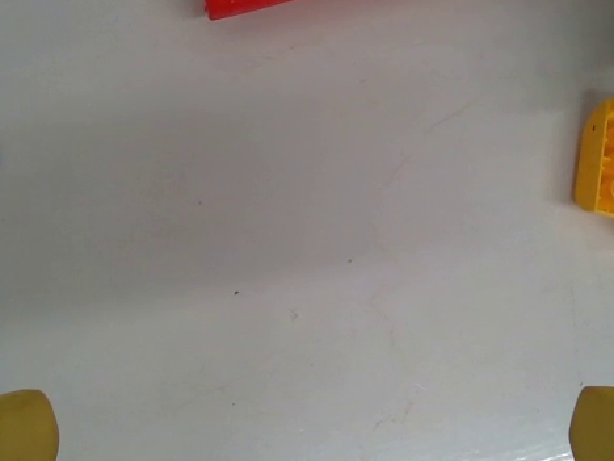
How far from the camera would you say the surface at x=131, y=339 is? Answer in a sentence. The z-distance from the camera to the surface at x=131, y=339 is 24 centimetres.
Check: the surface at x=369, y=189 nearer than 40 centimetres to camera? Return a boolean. true
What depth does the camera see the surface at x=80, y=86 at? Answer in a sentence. Looking through the camera, the surface at x=80, y=86 is about 26 centimetres away.
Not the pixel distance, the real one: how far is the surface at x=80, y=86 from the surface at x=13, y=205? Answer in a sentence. The vector from the surface at x=80, y=86 to the surface at x=13, y=205 has a length of 7 centimetres.
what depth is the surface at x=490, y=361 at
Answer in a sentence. The range from the camera to the surface at x=490, y=361 is 26 centimetres.
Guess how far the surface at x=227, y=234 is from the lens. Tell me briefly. The surface at x=227, y=234 is at a depth of 26 centimetres.
